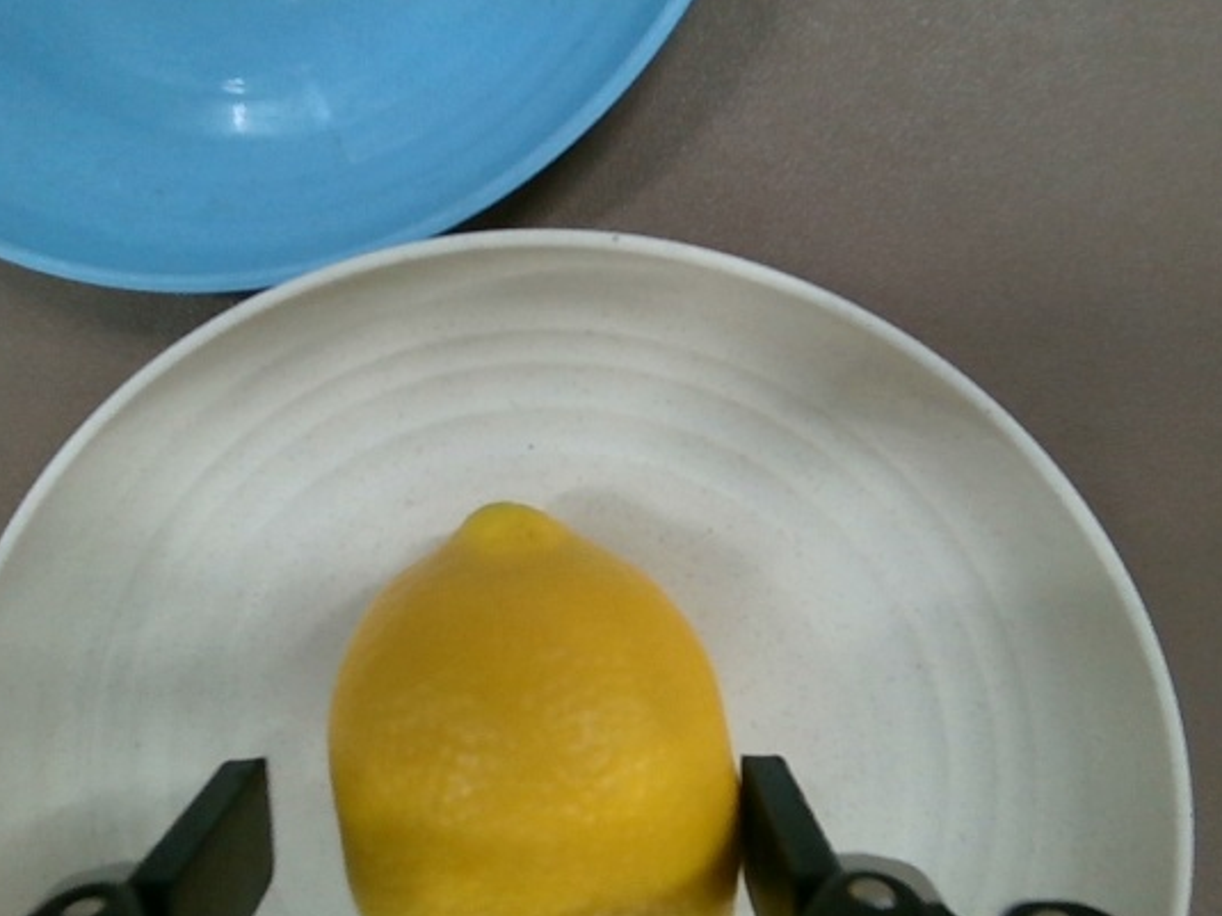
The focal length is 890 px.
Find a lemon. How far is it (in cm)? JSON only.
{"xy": [531, 754], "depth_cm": 12.0}
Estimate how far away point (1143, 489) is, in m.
0.171
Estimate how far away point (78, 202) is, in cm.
15.8
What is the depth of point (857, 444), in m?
0.156
